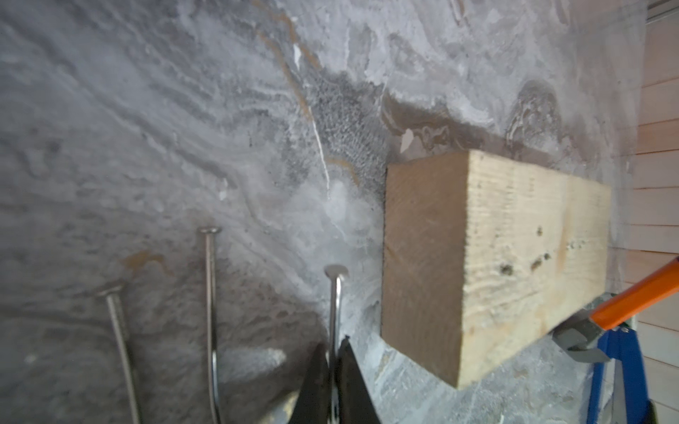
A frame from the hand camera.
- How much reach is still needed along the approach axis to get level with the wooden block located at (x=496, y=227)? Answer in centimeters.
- 1.3 cm
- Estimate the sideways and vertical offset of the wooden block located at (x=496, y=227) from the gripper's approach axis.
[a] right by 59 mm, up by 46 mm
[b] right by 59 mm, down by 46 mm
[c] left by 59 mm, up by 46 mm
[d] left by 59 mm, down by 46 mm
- [a] right by 59 mm, up by 46 mm
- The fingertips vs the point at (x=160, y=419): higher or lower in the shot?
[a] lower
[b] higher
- [b] higher
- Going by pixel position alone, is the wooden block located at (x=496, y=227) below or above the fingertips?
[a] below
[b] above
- [b] above
